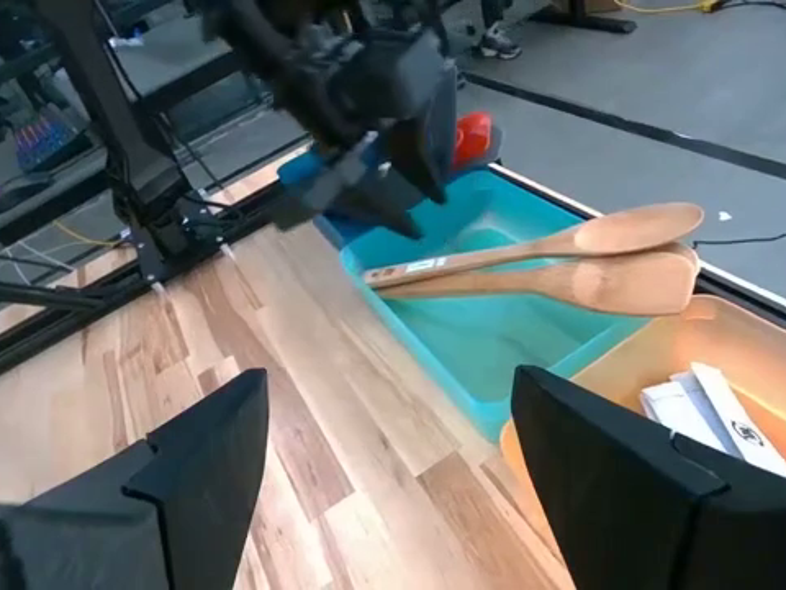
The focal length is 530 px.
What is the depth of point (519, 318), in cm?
48.8
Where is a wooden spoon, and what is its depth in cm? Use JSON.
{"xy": [631, 230], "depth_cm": 39.3}
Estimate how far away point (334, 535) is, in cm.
39.3
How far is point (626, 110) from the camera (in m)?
2.13
